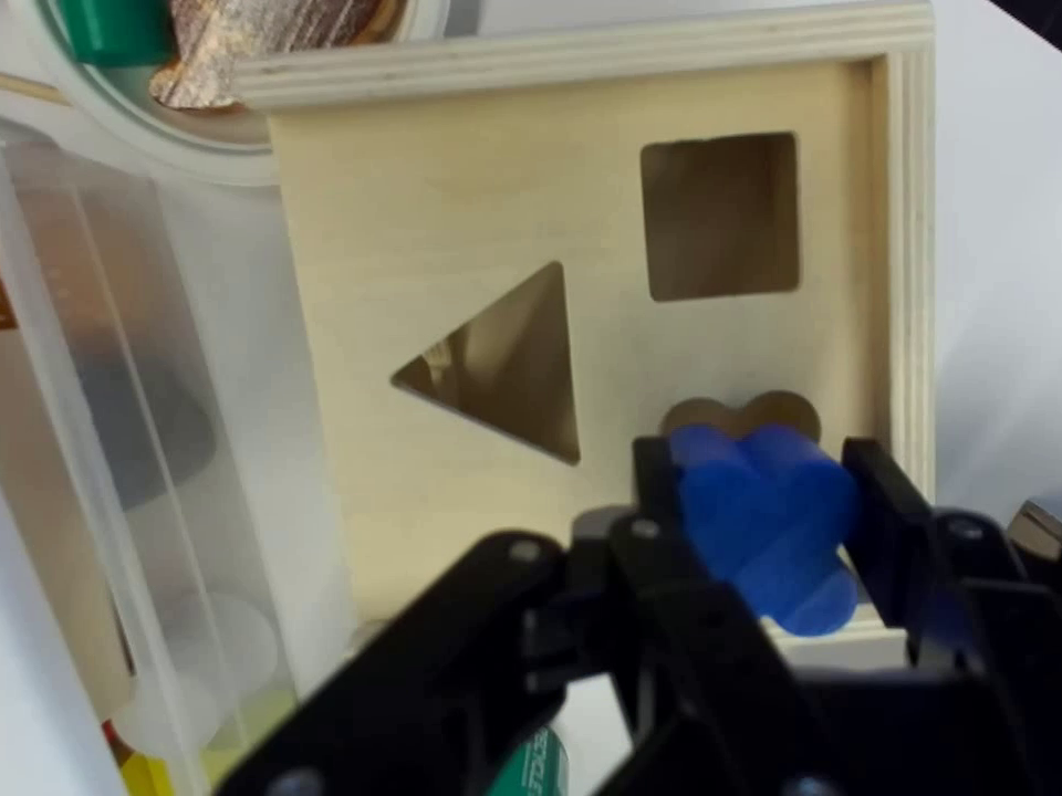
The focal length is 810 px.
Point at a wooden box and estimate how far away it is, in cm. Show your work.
Position in the image: (607, 211)
Edges: (310, 342), (931, 200)
Size in the image = √((931 - 310)² + (342 - 200)²) = 637 px
Physical size ≈ 13.8 cm
Depth = focal length · physical size / size in the image = 810 · 13.8 / 637 = 17.5 cm
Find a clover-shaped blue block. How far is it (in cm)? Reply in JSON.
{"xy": [770, 506], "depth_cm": 15.8}
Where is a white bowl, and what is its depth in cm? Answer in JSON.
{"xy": [209, 147], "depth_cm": 28.5}
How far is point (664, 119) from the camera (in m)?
0.171
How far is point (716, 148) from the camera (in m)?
0.177
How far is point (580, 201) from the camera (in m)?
0.175
